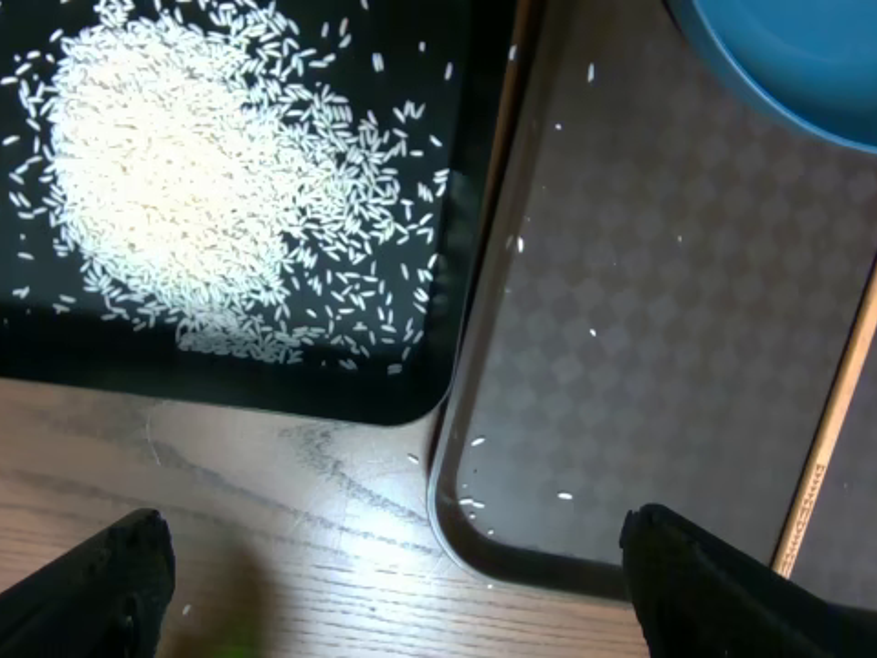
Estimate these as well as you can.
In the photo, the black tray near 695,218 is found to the right of the gripper.
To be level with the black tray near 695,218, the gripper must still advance 0.183 m.
